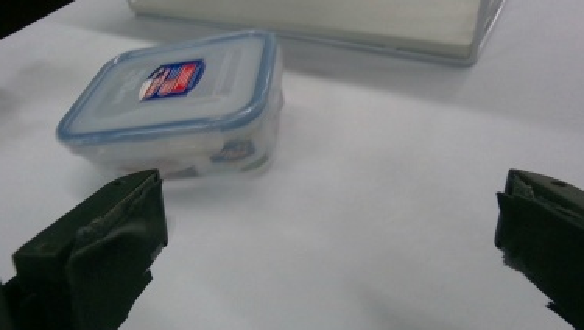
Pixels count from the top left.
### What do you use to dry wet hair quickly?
A hair dryer

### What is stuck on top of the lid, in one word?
Label

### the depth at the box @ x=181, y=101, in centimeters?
roughly 18.6 cm

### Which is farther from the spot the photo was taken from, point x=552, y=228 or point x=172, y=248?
point x=172, y=248

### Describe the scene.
A clear plastic container with a blue-edged lid sits on a white surface. Behind it is part of a pale, flat-sided object with a clear edge. Two dark gripper fingers reach in from the lower left and right.

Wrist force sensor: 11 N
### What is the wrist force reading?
The wrist force sensor reads 11 N.

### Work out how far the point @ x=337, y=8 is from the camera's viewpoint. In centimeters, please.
roughly 29.3 cm

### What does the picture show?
A robot gripper's view of a clear, lidded plastic container on a white surface, with part of a pale object behind it.

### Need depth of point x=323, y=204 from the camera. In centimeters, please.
roughly 18.4 cm

